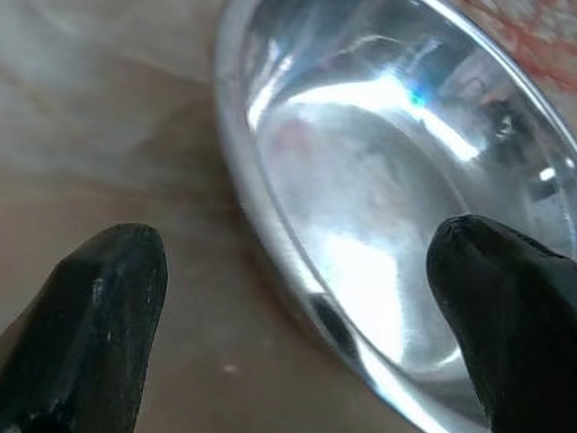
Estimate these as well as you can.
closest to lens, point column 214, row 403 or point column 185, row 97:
point column 214, row 403
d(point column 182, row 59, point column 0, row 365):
14.2 centimetres
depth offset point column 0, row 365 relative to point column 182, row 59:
-12.2 centimetres
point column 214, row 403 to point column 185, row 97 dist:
9.7 centimetres
